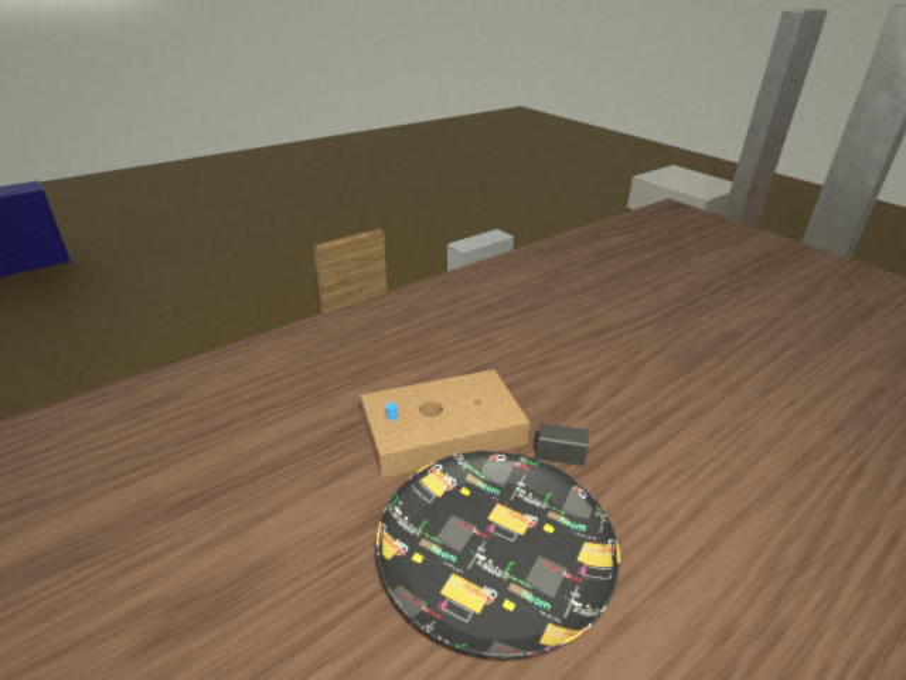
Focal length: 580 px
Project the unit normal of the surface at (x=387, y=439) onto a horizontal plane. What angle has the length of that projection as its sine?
about 0°
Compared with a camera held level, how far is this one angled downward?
about 33°
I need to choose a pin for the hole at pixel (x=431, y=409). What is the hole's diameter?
about 2.5 cm
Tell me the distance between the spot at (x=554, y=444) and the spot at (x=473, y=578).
about 16.0 cm
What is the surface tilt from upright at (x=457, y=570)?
about 90°
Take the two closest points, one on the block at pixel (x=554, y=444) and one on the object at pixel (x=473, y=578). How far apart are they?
about 2.0 cm
